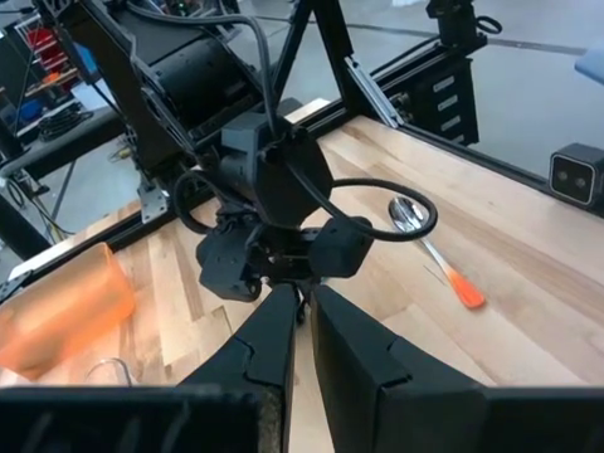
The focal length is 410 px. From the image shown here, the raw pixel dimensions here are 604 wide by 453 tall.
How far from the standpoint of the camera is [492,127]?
2.102 metres

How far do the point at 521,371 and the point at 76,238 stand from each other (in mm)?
796

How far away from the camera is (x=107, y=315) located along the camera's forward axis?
0.531m

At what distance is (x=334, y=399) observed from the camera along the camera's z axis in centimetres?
8.1

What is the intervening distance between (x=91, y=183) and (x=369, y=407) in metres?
4.219

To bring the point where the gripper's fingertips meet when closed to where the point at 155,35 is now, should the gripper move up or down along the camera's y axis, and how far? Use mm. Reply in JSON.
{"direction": "up", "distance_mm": 177}

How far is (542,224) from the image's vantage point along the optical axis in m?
0.420

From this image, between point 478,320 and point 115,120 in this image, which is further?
point 115,120

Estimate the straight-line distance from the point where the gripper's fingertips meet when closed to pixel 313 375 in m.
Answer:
0.292

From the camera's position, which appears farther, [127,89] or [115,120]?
[115,120]

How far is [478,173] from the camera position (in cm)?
51.9

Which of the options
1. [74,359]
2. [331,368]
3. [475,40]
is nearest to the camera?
[331,368]

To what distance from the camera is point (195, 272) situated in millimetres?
572

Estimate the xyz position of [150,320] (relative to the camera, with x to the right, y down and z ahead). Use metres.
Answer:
(-0.201, 0.124, 0.522)

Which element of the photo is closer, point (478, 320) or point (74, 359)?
point (478, 320)

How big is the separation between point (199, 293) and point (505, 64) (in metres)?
2.661

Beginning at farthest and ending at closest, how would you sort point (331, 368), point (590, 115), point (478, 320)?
1. point (590, 115)
2. point (478, 320)
3. point (331, 368)

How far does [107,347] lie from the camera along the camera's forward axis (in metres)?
0.509

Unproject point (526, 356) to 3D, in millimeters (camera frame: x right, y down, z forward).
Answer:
(171, 100, 326)

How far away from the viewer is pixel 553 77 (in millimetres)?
2262

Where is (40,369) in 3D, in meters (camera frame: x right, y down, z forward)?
(-0.349, 0.191, 0.510)

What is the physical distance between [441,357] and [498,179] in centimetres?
24.9

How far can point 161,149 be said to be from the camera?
637 millimetres

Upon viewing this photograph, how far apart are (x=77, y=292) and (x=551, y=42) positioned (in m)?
2.924

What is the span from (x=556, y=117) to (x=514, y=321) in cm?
199.1

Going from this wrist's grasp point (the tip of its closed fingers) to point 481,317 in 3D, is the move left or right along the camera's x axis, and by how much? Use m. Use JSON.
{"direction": "right", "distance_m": 0.154}

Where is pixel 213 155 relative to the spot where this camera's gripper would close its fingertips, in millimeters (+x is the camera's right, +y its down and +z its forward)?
(-67, -73, 193)
